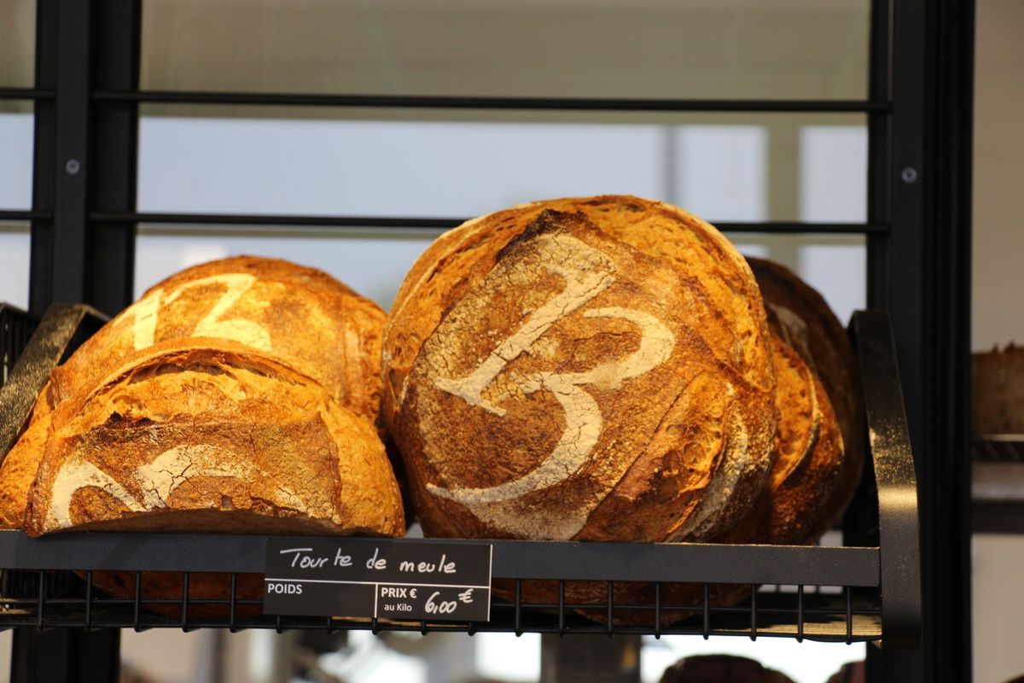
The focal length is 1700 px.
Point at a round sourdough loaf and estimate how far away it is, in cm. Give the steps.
Position in the image: (579, 375)
Edge pixels: (386, 369), (773, 381)
Size in pixels = √((773 − 386)² + (381 − 369)²) = 387 px
True size ≈ 28.4 cm
Depth = focal length × true size ÷ size in pixels = 1700 × 28.4 ÷ 387 = 124.8 cm
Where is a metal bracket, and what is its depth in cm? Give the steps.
Position in the image: (892, 479)
Edge pixels: (874, 311), (907, 645)
Size in pixels = √((907 − 874)² + (645 − 311)²) = 336 px
True size ≈ 24.7 cm
Depth = focal length × true size ÷ size in pixels = 1700 × 24.7 ÷ 336 = 125.0 cm
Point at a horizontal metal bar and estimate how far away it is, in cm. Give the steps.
Position in the image: (451, 224)
Edge pixels: (96, 218), (887, 230)
Size in pixels = √((887 − 96)² + (230 − 218)²) = 791 px
True size ≈ 74.4 cm
Depth = focal length × true size ÷ size in pixels = 1700 × 74.4 ÷ 791 = 159.9 cm
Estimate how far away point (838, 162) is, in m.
1.673
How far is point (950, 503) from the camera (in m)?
1.529
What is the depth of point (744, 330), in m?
1.271
